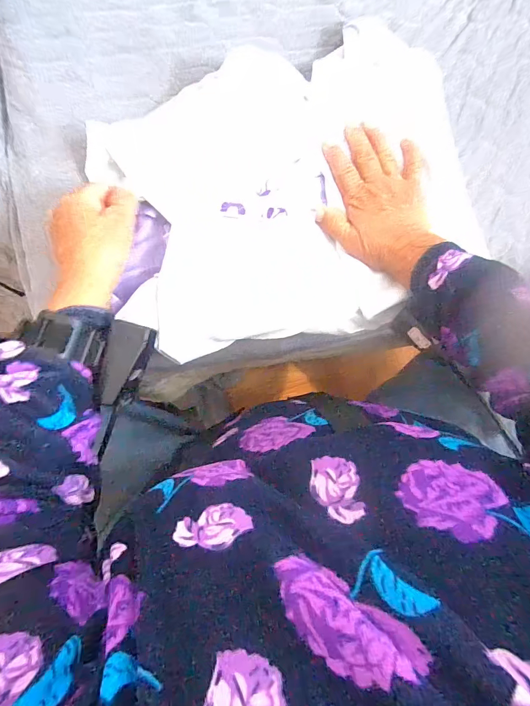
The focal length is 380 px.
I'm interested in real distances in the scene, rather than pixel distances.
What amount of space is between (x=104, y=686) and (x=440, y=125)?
1.667 ft

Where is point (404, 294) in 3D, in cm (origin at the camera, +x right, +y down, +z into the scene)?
(13.7, -5.8, 37.0)

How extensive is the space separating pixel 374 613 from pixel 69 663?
5.16 inches

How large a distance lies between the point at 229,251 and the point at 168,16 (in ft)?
0.87

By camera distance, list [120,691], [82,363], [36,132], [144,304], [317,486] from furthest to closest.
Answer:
[36,132] → [144,304] → [82,363] → [317,486] → [120,691]

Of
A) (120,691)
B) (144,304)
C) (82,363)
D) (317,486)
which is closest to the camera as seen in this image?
(120,691)

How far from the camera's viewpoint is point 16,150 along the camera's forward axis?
16.50 inches

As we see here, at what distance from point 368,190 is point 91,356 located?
0.30 meters

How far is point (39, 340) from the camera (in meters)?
0.28

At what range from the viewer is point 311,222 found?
38.5cm

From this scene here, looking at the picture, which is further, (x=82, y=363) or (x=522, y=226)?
(x=522, y=226)

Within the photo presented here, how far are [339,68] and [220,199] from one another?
0.18 meters

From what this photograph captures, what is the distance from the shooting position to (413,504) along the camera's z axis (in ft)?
0.65

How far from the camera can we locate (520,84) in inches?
16.26

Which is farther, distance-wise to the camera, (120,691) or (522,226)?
(522,226)

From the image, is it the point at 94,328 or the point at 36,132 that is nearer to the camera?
the point at 94,328

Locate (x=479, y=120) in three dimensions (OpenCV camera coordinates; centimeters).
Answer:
(23.2, -25.2, 40.8)

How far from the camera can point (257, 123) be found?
0.38m

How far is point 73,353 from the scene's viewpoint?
0.29 metres

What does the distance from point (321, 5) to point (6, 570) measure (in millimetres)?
578

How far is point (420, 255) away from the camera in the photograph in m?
0.36

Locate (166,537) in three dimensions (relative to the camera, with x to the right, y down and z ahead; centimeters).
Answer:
(-6.0, 11.2, 22.7)

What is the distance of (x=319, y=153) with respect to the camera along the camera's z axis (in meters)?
0.39
